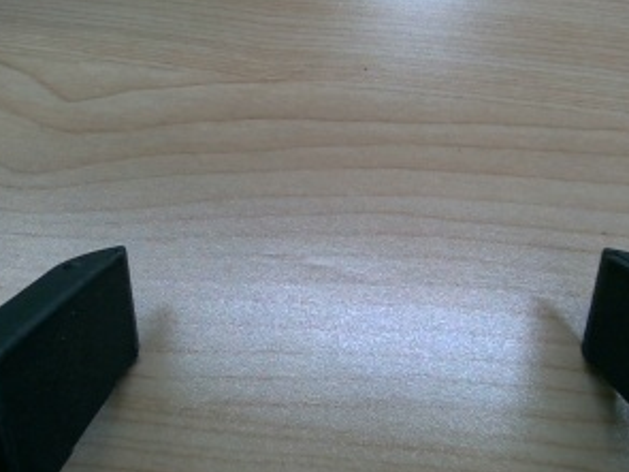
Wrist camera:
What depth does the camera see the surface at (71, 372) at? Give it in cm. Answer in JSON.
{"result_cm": 6.7}

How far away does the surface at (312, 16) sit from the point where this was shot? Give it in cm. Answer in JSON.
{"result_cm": 14.3}

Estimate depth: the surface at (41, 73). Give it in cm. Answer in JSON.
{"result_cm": 13.3}

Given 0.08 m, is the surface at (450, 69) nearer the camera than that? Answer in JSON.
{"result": false}

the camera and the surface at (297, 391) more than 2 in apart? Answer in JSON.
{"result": true}

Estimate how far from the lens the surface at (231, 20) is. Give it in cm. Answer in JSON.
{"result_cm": 14.2}

